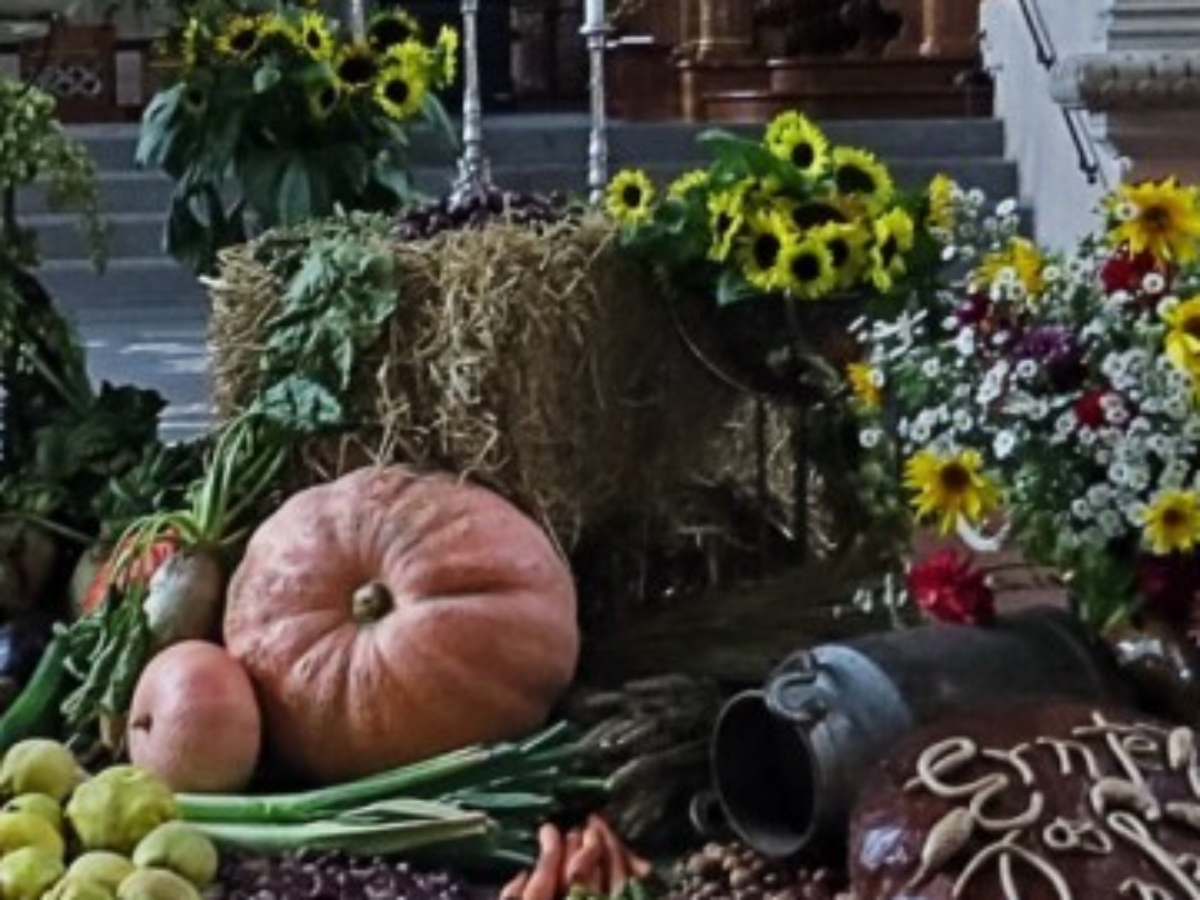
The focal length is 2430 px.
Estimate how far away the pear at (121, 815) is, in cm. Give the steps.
Endpoints: (64, 812), (177, 812)
Real size ≈ 14.9 cm
Size in pixels = 177 - 64 = 113 px
Depth = focal length · real size / size in pixels = 2430 · 14.9 / 113 = 320.4 cm
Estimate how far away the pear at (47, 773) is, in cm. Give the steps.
Endpoints: (0, 774), (86, 774)
Real size ≈ 12.4 cm
Size in pixels = 86 - 0 = 86 px
Depth = focal length · real size / size in pixels = 2430 · 12.4 / 86 = 350.4 cm
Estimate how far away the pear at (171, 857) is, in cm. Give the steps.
Endpoints: (134, 846), (217, 872)
Real size ≈ 11.2 cm
Size in pixels = √((217 - 134)² + (872 - 846)²) = 87 px
Depth = focal length · real size / size in pixels = 2430 · 11.2 / 87 = 312.8 cm
